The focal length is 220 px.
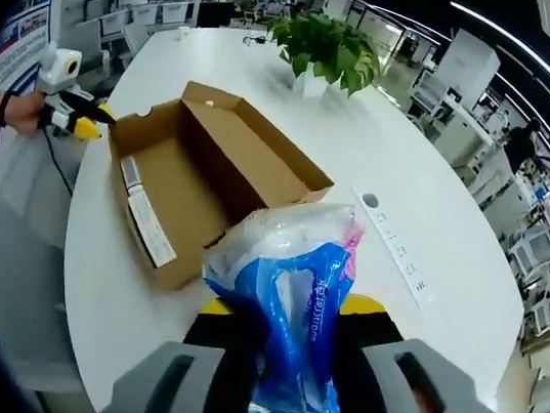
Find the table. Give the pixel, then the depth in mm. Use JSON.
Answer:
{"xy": [374, 162], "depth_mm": 517}

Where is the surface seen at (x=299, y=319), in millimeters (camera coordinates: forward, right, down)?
(76, 9, 44)

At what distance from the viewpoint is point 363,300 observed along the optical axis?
0.088 meters

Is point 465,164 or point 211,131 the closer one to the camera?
point 211,131

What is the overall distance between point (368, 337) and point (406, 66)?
6.013 metres

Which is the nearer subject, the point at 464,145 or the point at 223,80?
the point at 223,80

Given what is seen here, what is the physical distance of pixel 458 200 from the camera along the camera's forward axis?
0.537m

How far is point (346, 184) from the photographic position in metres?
0.441

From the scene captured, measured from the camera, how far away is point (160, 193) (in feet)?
1.080

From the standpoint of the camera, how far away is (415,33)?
325.9cm

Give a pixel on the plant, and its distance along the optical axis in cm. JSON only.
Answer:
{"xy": [323, 49], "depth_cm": 47.7}

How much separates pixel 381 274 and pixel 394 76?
5226 mm

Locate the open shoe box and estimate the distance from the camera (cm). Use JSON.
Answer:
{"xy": [205, 177], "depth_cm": 36.8}

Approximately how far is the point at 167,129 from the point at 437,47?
609.2cm

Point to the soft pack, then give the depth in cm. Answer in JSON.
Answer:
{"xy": [290, 295], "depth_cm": 7.9}

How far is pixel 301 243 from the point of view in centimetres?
8.8

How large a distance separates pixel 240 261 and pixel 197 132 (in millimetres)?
324

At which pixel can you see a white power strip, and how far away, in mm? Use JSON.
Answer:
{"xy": [392, 244], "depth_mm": 376}

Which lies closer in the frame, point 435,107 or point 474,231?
point 474,231

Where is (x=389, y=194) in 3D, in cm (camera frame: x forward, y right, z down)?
(45.8, 26.9, -2.8)

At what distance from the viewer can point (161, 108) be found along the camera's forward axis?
33.3cm

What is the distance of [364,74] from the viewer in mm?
536
